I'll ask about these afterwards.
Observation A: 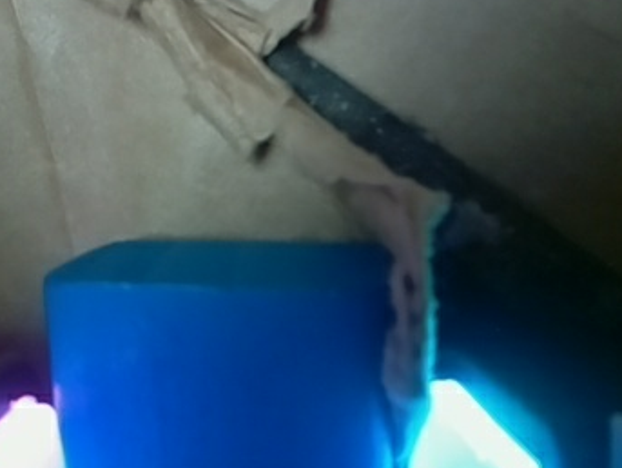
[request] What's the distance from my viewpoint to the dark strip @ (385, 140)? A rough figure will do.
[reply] approx. 7 cm
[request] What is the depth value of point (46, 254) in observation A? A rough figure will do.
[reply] approx. 7 cm
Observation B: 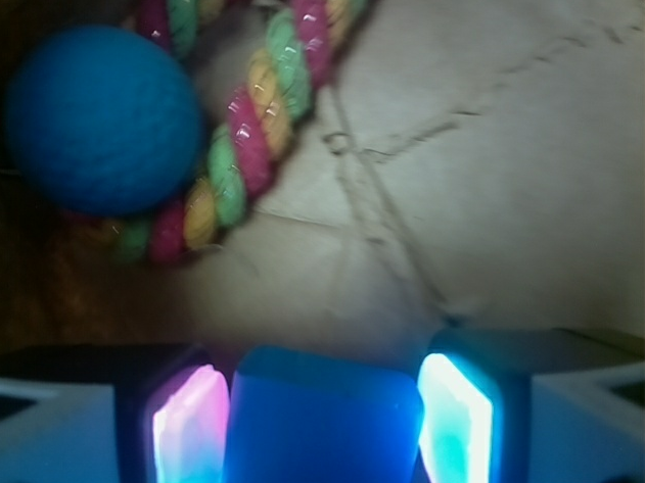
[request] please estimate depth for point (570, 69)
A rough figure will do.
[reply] approx. 9 cm
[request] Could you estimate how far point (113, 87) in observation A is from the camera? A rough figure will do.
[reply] approx. 7 cm
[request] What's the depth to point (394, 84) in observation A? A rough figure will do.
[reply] approx. 7 cm
